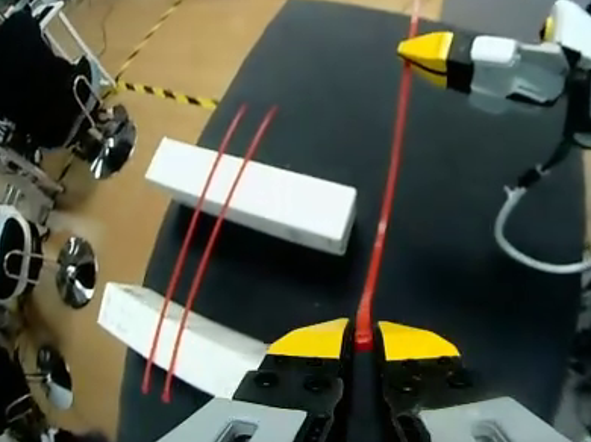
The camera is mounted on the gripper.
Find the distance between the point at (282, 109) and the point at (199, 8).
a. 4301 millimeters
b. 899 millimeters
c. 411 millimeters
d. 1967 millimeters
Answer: d. 1967 millimeters
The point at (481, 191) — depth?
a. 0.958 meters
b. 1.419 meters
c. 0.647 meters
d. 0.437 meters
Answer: d. 0.437 meters
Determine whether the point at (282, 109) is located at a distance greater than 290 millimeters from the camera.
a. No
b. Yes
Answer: b. Yes
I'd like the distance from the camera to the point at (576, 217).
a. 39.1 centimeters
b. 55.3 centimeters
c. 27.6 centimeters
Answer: a. 39.1 centimeters
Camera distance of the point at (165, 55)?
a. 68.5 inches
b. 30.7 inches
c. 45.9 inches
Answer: a. 68.5 inches
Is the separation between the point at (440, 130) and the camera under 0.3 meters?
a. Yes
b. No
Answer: b. No
